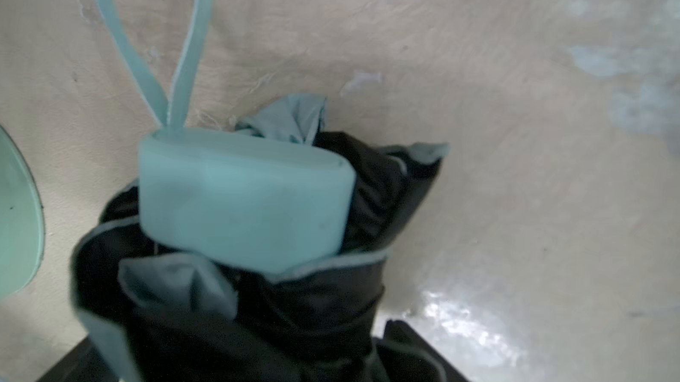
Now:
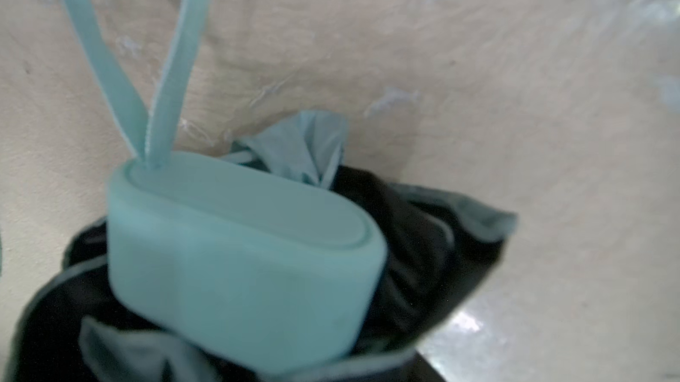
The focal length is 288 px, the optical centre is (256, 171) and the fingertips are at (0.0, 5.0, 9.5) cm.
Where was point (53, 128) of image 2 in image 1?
[93, 124]
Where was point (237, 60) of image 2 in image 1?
[238, 58]
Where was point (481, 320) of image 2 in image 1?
[456, 272]
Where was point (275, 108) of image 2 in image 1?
[269, 95]
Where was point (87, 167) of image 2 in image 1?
[119, 155]
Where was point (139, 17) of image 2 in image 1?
[163, 31]
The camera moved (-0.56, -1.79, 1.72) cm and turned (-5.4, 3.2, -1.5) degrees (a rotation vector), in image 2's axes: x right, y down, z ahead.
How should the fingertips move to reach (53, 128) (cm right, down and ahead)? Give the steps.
Match in image 1: (93, 124)
Lens distortion: small
Without the rotation = (93, 124) rotated by (5.4, -3.2, 1.5) degrees = (69, 89)
Shift in y = 89 − 128 = -39 px
Pixels from centre = 89 − 171 = -82 px
Depth = (focal length × move down − pixels from centre × move ahead) / shift = (288 × (-1.79) − (-82) × 1.72) / (-39) = (-515.52 − (-141.04)) / (-39) = -374.48 / (-39) = 9.6 cm
Right of the camera = (x − centre x) × depth / focal length = (53 − 256) × 9.6 / 288 = -6.8 cm
Down from the camera = (y − centre y) × depth / focal length = (128 − 171) × 9.6 / 288 = -1.4 cm
From the fingertips = (right, down, depth) − fingertips = (-6.8, -1.4, 9.6) − (0.0, 5.0, 9.5) = (-6.8, -6.4, 0.1) cm
Between the fingers? no
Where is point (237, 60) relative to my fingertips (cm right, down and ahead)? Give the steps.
Match in image 1: (238, 58)
Lens distortion: small
Without the rotation = (238, 58) rotated by (5.4, -3.2, 1.5) degrees = (224, 24)
Shift in y = 24 − 60 = -36 px
Pixels from centre = 24 − 171 = -147 px
Depth = (focal length × move down − pixels from centre × move ahead) / shift = (288 × (-1.79) − (-147) × 1.72) / (-36) = (-515.52 − (-252.84)) / (-36) = -262.68 / (-36) = 7.3 cm
Right of the camera ≈ -0.5 cm
Down from the camera ≈ -2.6 cm
From the fingertips = (right, down, depth) − fingertips = (-0.5, -2.6, 7.3) − (0.0, 5.0, 9.5) = (-0.5, -7.6, -2.2) cm
Between the fingers? no
